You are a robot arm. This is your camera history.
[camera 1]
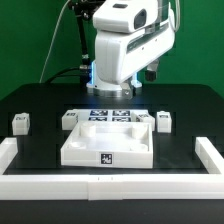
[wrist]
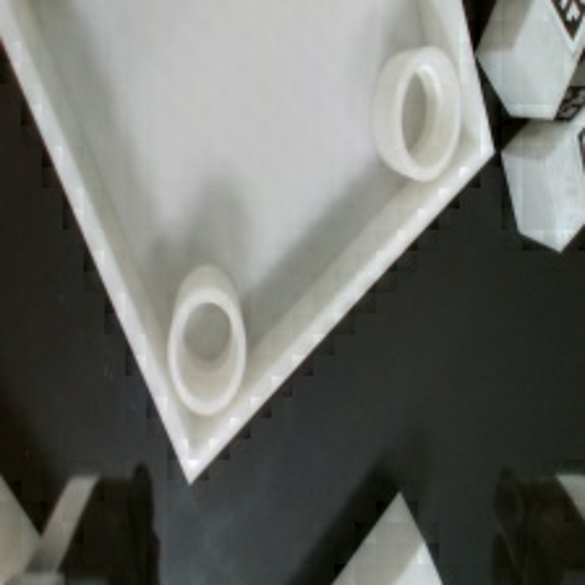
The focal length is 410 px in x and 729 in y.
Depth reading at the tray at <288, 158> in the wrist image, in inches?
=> I'd estimate 7.9 inches.
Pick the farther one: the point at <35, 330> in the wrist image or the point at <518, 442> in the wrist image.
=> That would be the point at <518, 442> in the wrist image.
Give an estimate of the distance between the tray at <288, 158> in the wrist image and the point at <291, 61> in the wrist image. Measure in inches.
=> It comes to 1.0 inches.
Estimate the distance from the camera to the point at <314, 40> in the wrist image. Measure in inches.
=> It's roughly 7.7 inches from the lens.
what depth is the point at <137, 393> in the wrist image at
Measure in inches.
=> It's roughly 7.9 inches from the lens.
